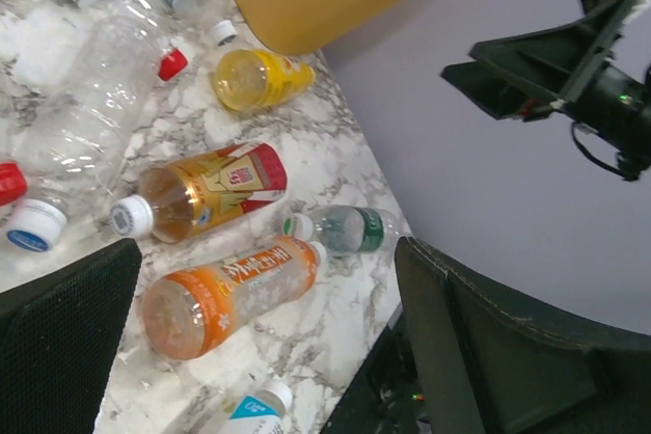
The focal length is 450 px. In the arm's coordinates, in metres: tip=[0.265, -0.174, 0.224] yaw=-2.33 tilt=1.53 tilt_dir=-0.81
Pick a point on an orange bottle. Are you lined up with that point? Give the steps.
Orange bottle: at (208, 298)
Where the gripper would land if it went straight down: (3, 366)
Offset right in the image ~ 0.098 m
Offset up in the image ~ 0.054 m
Image right, in the arm's axes = (cos(yaw), sin(yaw)) = (cos(-2.33), sin(-2.33)) = (-0.688, -0.725)
Image up, in the arm's axes = (-sin(yaw), cos(yaw)) = (0.725, -0.688)
Move = offset right * image right + offset up * image up = 0.098 * (-0.688, -0.725) + 0.054 * (0.725, -0.688) = (-0.028, -0.108) m
Target = tip + move = (0.265, -0.174) + (-0.028, -0.108) = (0.237, -0.282) m
Length of the move = sqrt((-0.028)**2 + (-0.108)**2) = 0.112 m
Lined up (within 0.02 m)? 0.112 >= 0.02, so no
